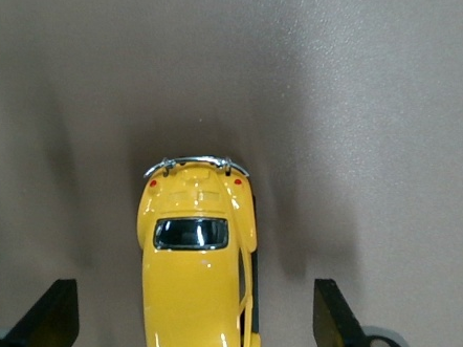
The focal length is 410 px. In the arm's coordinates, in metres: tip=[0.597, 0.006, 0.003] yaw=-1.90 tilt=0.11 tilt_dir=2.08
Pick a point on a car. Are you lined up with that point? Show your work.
Car: pixel (197, 287)
Spot straight below the gripper: (196, 288)
Error right in the picture ≈ 0.005 m
Error up in the picture ≈ 0.016 m
Picture right, in the arm's axes = (cos(yaw), sin(yaw)) = (cos(-1.90), sin(-1.90)) = (-0.323, -0.946)
Picture up, in the arm's axes = (-sin(yaw), cos(yaw)) = (0.946, -0.323)
Move = error right × picture right + error up × picture up = 0.005 × (-0.323, -0.946) + 0.016 × (0.946, -0.323) = (0.014, -0.010) m
Goal = tip + move = (0.597, 0.006) + (0.014, -0.010) = (0.611, -0.004) m
Distance to move = √(0.014² + (-0.010)²) = 0.017 m
Lined up (within 0.02 m)? 0.017 < 0.02, so yes
